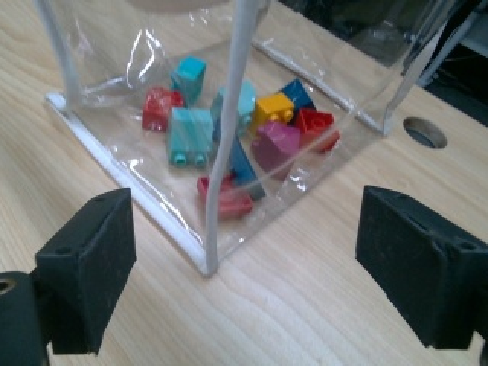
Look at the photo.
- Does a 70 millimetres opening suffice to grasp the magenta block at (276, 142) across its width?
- Yes
